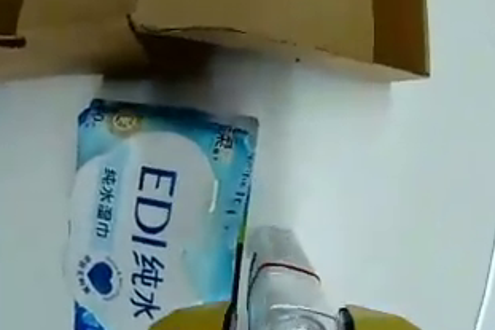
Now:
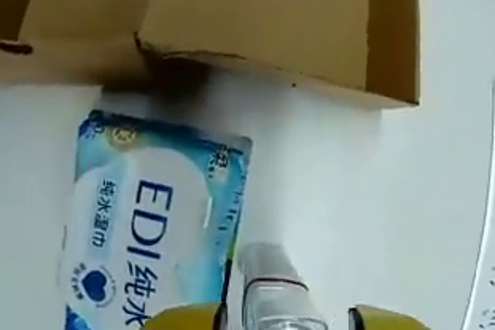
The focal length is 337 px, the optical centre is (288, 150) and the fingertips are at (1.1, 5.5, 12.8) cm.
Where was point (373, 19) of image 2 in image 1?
out of view
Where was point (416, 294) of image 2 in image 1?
[428, 276]
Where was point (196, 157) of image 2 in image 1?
[200, 139]
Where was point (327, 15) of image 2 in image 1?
out of view
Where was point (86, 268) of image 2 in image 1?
[92, 260]
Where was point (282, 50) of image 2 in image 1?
[283, 24]
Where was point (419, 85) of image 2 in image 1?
[428, 58]
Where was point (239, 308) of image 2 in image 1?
[248, 298]
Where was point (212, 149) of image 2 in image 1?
[216, 130]
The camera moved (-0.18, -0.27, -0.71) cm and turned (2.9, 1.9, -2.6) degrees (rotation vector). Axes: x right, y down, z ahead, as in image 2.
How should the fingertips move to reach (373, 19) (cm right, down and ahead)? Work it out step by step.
Same point in image 1: out of view, so can't triangulate
Estimated depth ~ 22.7 cm
Right of the camera ~ 6.2 cm
Down from the camera ~ -9.5 cm
From the fingertips = (right, down, depth) - fingertips = (6.2, -9.5, 22.7) - (1.1, 5.5, 12.8) = (5.1, -15.0, 9.9) cm
Between the fingers? no
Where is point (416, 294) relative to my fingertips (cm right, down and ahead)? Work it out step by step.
Same point in image 1: (428, 276)
Lens distortion: too large to triangulate
Estimated depth ~ 23.3 cm
Right of the camera ~ 10.0 cm
Down from the camera ~ 11.2 cm
From the fingertips = (right, down, depth) - fingertips = (10.0, 11.2, 23.3) - (1.1, 5.5, 12.8) = (8.9, 5.7, 10.5) cm
Between the fingers? no
